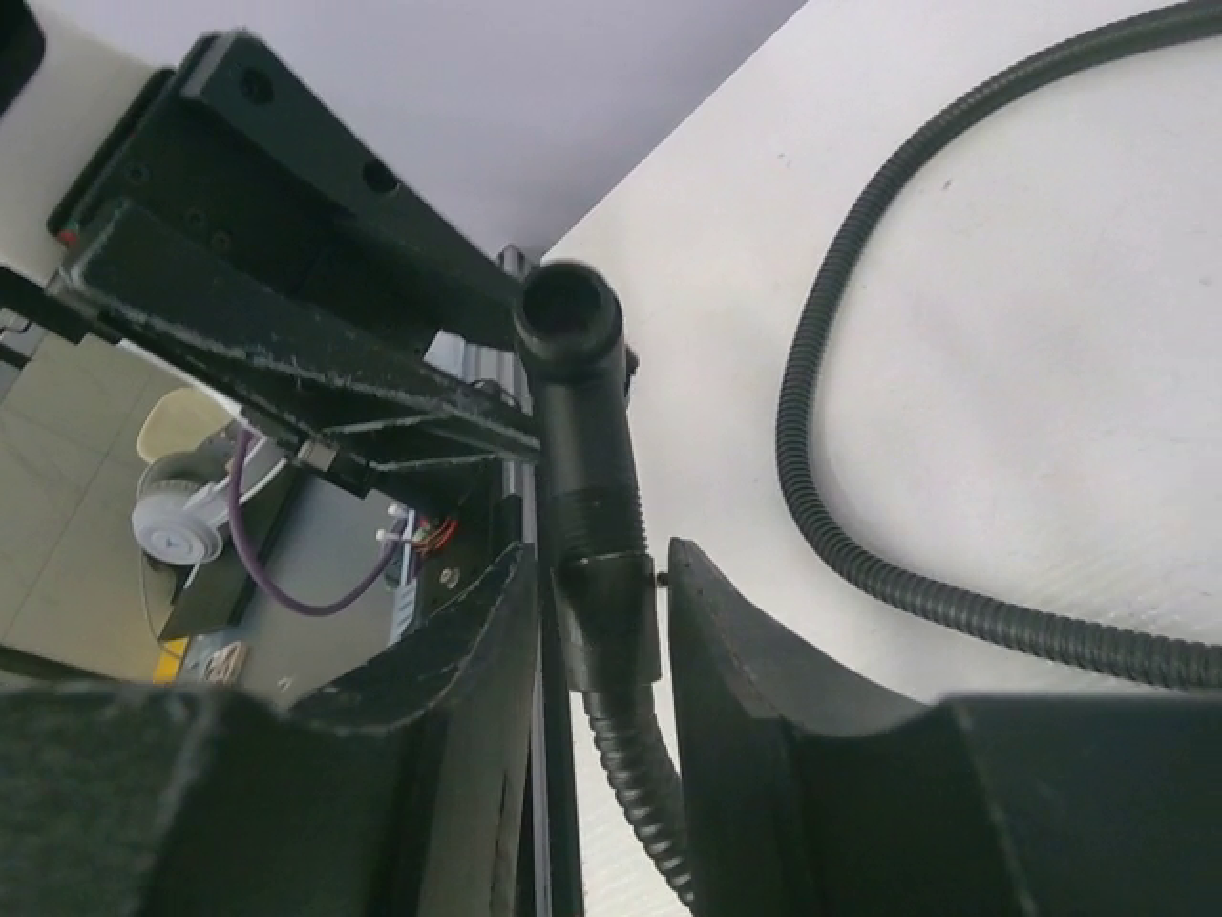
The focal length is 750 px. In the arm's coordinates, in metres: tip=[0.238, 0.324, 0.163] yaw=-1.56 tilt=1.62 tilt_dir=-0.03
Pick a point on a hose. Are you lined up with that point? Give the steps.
Hose: at (1096, 648)
Where the gripper would land, going straight down: (605, 556)
Error right in the picture ≈ 0.056 m
Error up in the picture ≈ 0.013 m (as if seen from straight overhead; perspective puts the point's pixel below the landing spot)
Picture right, in the arm's axes = (cos(yaw), sin(yaw)) = (cos(-1.56), sin(-1.56)) = (0.011, -1.000)
Picture up, in the arm's axes = (-sin(yaw), cos(yaw)) = (1.000, 0.011)
Move = error right * picture right + error up * picture up = 0.056 * (0.011, -1.000) + 0.013 * (1.000, 0.011) = (0.014, -0.056) m
Goal = tip + move = (0.238, 0.324) + (0.014, -0.056) = (0.252, 0.268) m
Distance to move = sqrt(0.014^2 + (-0.056)^2) = 0.058 m
Lined up (within 0.02 m)? 0.058 >= 0.02, so no
